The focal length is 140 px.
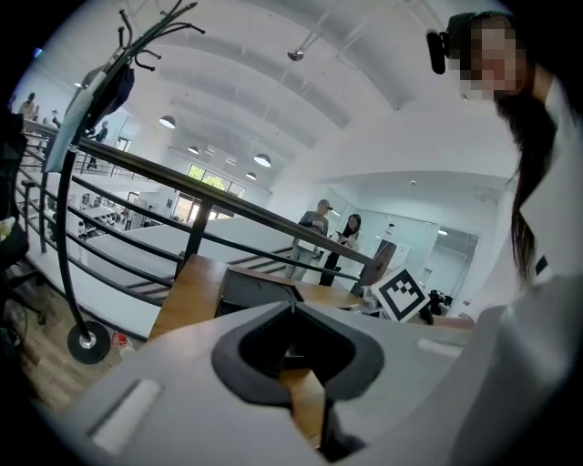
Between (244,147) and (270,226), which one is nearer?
(270,226)

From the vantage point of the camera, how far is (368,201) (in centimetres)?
365.5

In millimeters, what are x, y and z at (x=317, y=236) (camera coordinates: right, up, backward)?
(153, -8, -849)

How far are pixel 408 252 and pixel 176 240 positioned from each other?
13.516 ft

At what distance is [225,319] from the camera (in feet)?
0.226

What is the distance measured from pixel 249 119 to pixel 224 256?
398.3 centimetres

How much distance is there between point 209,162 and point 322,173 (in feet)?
16.604

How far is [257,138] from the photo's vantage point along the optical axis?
4.054 meters

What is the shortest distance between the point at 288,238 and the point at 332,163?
5.946 feet

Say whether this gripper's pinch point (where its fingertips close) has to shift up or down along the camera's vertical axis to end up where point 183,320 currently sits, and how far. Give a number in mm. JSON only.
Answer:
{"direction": "down", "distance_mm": 129}

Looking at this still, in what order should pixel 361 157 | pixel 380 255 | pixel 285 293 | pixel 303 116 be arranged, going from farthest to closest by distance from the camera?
pixel 303 116 → pixel 361 157 → pixel 380 255 → pixel 285 293

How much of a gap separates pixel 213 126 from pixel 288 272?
18.067 ft

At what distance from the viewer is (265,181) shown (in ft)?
19.563

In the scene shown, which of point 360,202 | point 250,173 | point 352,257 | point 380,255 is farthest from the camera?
point 250,173

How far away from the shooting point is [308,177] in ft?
10.917

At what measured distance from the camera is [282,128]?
3.342 m

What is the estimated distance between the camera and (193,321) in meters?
0.229

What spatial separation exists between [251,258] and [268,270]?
350 mm

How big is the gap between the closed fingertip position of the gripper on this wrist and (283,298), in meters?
0.308

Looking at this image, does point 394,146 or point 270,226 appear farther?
point 394,146

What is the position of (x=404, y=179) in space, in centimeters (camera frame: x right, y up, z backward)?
(146.5, 72.4, -144.0)

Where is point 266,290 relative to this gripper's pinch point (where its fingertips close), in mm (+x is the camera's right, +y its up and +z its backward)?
(-86, -112, -275)

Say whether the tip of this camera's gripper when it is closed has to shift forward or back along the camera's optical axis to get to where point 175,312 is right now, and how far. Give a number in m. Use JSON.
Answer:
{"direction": "forward", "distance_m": 0.113}

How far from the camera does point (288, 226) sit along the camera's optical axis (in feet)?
2.348

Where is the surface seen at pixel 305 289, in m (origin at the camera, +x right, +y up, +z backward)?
(0.065, -0.282, -0.673)

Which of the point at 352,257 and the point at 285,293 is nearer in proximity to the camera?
the point at 285,293

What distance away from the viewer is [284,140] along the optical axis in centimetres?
381.1
